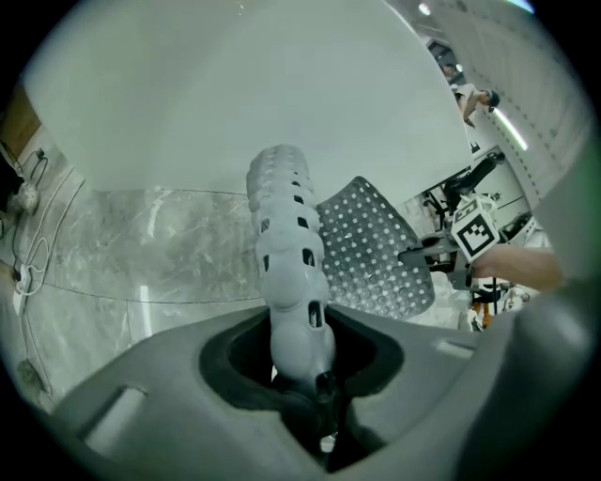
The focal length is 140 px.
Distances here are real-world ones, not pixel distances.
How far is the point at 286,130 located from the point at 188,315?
0.517m

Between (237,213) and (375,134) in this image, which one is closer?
(375,134)

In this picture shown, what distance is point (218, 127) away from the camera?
0.729 ft

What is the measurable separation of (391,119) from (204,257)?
0.589 metres

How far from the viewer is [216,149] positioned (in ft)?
0.900

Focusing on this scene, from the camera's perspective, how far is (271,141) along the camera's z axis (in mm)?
284

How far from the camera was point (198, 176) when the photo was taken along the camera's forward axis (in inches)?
13.30

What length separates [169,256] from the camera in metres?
0.312

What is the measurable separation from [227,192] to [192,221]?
0.147 m

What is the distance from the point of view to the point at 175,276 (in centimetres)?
30.5

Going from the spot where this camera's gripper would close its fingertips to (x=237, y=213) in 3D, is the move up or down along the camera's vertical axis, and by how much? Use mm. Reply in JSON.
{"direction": "up", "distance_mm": 128}

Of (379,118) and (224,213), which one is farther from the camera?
(224,213)

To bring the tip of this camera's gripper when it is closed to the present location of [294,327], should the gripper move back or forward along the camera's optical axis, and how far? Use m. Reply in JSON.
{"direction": "back", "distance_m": 0.033}

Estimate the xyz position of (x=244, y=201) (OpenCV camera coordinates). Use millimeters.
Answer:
(-186, -120, 451)

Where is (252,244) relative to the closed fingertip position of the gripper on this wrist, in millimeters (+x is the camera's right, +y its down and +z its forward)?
(-154, -30, 312)

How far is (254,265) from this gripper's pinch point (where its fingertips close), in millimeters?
332

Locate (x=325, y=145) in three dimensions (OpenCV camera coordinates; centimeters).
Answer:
(6.3, -22.6, 30.9)

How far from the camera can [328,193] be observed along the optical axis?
52.4cm

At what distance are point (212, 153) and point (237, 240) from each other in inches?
9.71

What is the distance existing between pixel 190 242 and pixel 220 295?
174mm

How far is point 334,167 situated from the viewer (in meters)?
0.390

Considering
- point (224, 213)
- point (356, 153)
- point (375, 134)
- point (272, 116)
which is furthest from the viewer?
point (224, 213)

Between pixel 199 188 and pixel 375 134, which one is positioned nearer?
pixel 375 134

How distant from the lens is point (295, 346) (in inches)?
2.94

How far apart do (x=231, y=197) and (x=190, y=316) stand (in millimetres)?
377

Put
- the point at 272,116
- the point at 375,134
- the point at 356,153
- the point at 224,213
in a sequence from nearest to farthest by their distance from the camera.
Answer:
the point at 272,116 < the point at 375,134 < the point at 356,153 < the point at 224,213

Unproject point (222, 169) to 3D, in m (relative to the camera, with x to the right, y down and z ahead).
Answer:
(-0.213, -0.185, 0.339)
